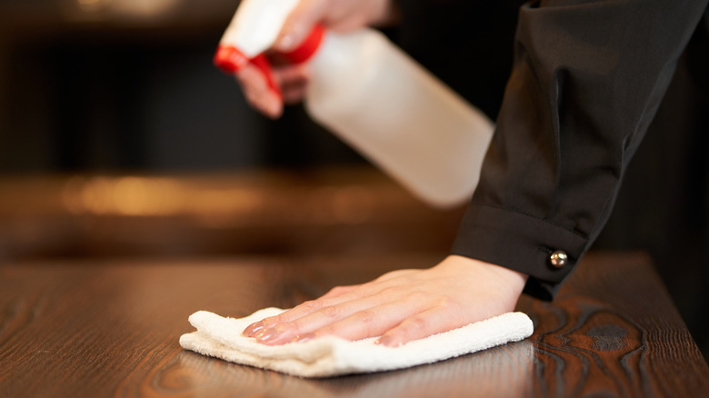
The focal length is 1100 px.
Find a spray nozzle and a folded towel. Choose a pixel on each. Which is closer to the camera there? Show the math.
Spray nozzle: at (261, 61), depth ≈ 79.5 cm
Folded towel: at (341, 349), depth ≈ 52.8 cm
Depths: 52.8 < 79.5
Answer: folded towel
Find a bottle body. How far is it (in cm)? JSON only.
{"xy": [398, 116], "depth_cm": 83.0}
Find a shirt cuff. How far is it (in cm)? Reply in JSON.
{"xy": [520, 246], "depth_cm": 62.9}
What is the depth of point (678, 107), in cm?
105.0
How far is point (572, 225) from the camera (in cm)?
62.9
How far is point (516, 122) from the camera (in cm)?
65.1
